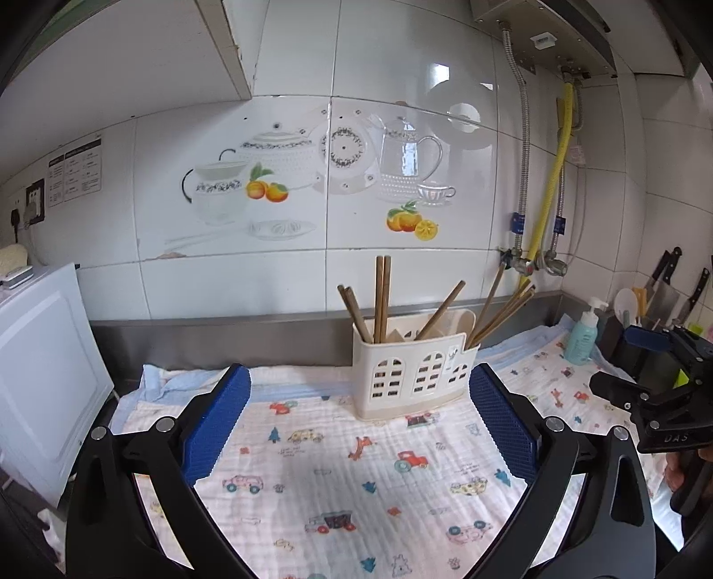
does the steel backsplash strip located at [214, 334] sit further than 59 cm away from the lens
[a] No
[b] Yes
a
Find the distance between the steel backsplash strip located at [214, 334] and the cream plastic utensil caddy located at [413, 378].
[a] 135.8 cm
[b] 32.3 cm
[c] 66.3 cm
b
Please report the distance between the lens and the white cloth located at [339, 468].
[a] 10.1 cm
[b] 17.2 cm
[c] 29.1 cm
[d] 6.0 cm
c
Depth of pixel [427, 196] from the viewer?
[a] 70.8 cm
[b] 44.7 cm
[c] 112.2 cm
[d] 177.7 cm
b
